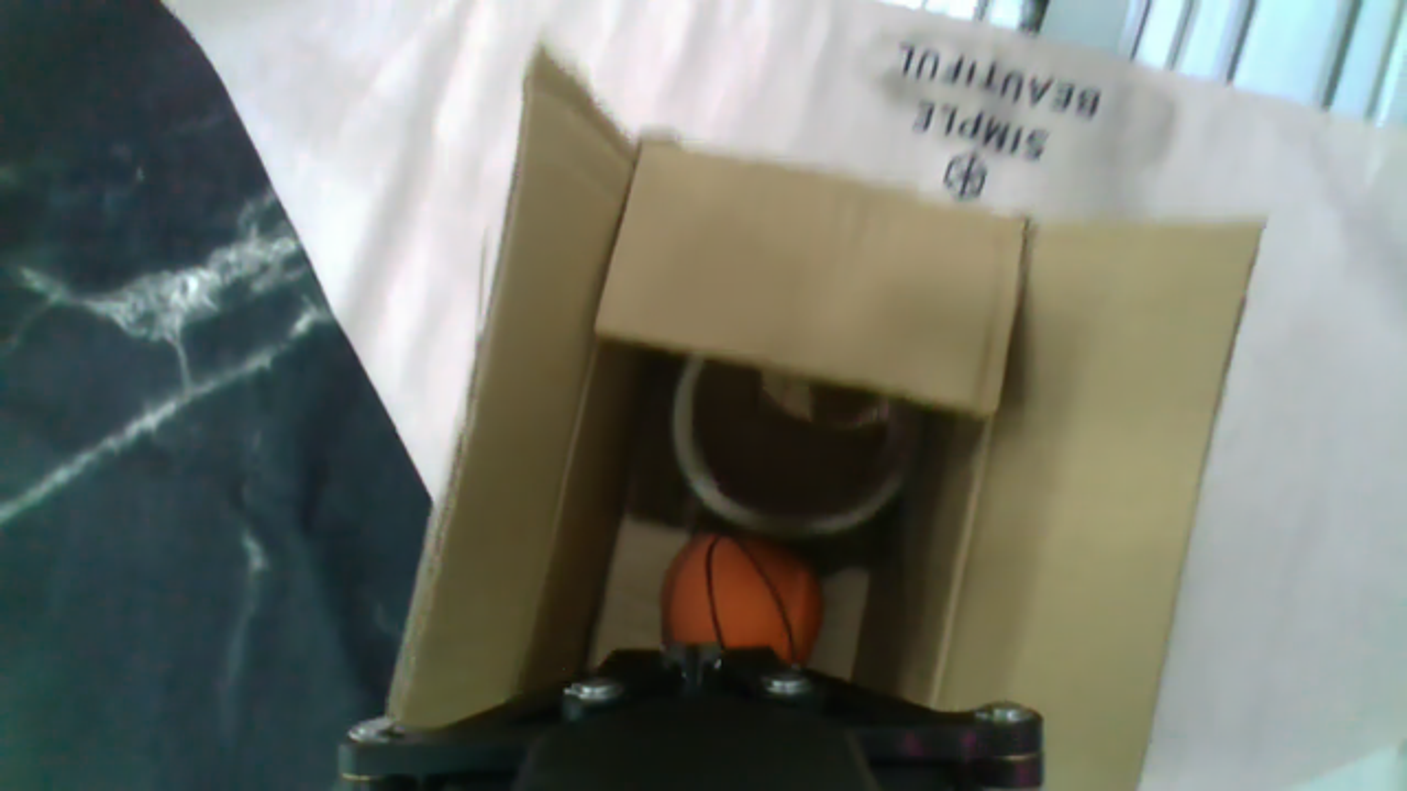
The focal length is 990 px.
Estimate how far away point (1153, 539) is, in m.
0.226
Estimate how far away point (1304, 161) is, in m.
0.395
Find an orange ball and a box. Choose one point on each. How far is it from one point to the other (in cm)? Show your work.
Orange ball: at (739, 603), depth ≈ 33.5 cm
Box: at (1047, 330), depth ≈ 24.9 cm
Gap across the image ≈ 11.5 cm
Depth gap = 33.5 − 24.9 = 8.6 cm
Total distance = √(gap across the image² + depth gap²) = √(11.5² + 8.6²) = 14.4 cm
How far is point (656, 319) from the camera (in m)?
0.251
